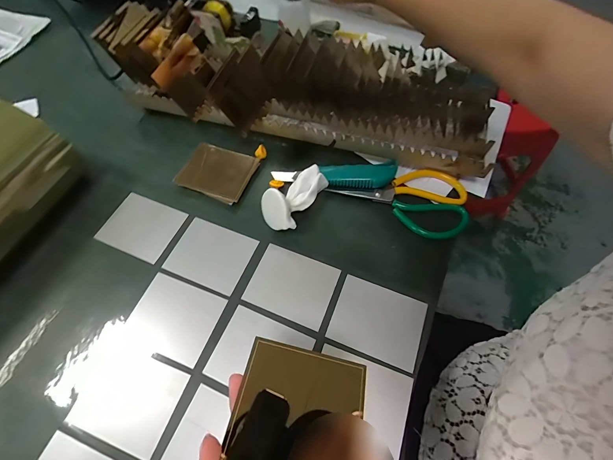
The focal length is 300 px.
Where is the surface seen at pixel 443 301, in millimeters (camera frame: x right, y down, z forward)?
(513, 265, 1107)

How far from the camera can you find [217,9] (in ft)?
1.659

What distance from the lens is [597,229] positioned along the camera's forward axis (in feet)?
3.869

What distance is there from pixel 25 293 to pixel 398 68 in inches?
22.94

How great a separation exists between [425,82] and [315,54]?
0.207m

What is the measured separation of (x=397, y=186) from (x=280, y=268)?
7.94 inches

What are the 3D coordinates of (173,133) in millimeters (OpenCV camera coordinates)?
(-216, -157, 481)

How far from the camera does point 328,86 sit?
400mm

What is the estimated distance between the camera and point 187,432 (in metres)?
0.296

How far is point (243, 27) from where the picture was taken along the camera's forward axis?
51.7 cm

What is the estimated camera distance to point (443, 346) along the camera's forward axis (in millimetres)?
459

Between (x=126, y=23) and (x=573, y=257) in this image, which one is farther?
(x=573, y=257)

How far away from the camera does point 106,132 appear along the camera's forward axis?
19.14 inches

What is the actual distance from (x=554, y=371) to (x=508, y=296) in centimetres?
103.8

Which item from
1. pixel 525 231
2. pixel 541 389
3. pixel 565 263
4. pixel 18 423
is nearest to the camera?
pixel 541 389

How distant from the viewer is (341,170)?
43.0 centimetres

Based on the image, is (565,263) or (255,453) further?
(565,263)

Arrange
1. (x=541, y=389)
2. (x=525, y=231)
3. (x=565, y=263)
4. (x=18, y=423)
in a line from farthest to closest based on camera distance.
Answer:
(x=525, y=231) → (x=565, y=263) → (x=18, y=423) → (x=541, y=389)

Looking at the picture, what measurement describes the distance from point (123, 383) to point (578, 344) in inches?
16.04

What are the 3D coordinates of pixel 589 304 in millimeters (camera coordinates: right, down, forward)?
(203, 53, 212)

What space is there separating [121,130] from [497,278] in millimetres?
1240

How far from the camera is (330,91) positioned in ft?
1.324

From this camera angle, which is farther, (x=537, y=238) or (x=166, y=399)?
(x=537, y=238)
